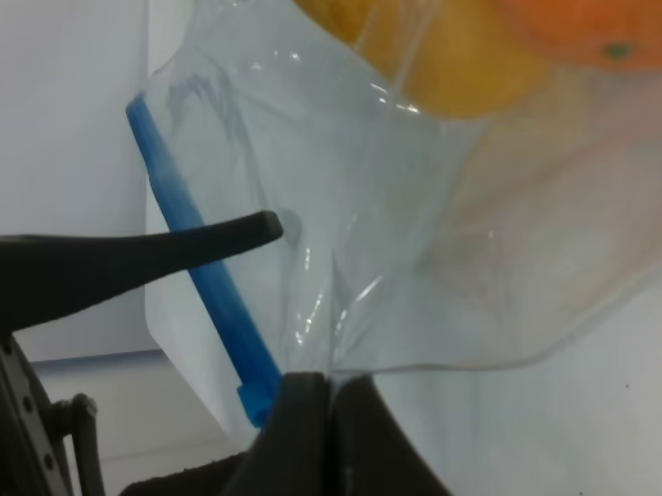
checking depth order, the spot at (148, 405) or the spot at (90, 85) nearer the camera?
The spot at (90, 85).

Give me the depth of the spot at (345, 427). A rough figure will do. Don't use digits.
Four inches.

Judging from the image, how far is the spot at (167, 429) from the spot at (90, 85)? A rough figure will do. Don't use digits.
Nineteen inches.

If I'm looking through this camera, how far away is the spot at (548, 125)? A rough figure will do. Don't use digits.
Ten inches.

